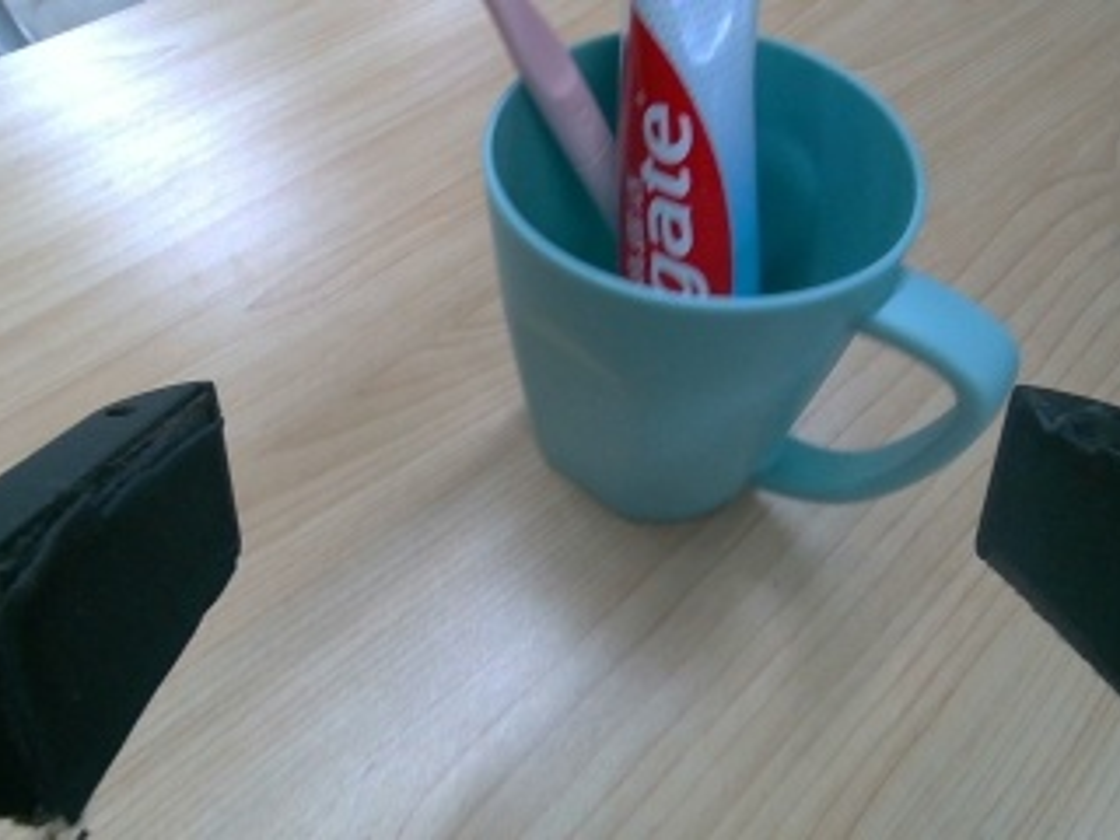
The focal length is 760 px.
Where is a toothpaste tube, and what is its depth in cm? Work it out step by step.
Location: (687, 113)
Endpoints: (621, 148), (754, 148)
Apparent size = 754 - 621 = 133 px
Actual size ~ 2.6 cm
Distance from the camera = focal length * actual size / apparent size = 760 * 2.6 / 133 = 14.9 cm
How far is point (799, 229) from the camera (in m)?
0.190
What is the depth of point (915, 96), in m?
0.326
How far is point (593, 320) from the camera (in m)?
0.140
